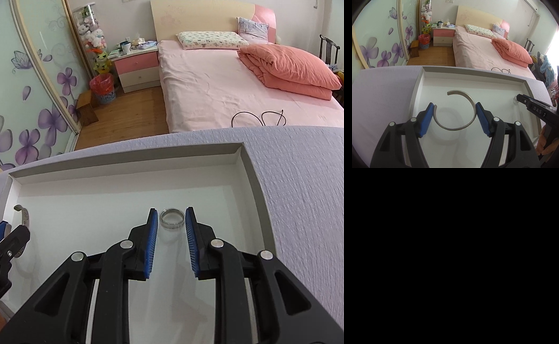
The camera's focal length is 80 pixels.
How far back from the lens is the point at x=433, y=75?
17.0 cm
For this image, determine the depth of the point at x=490, y=39.
129.9 cm
Out of the point at x=400, y=40 and the point at x=500, y=28, which is closer in?
the point at x=400, y=40
camera to the point at x=470, y=29 longer than camera to the point at x=432, y=125? (yes/no)
yes
What's the depth to the point at x=459, y=133?
12.1 cm
How far would I have to move to get from the point at x=500, y=28 to the point at x=470, y=29 in a straight line?
91.1 cm
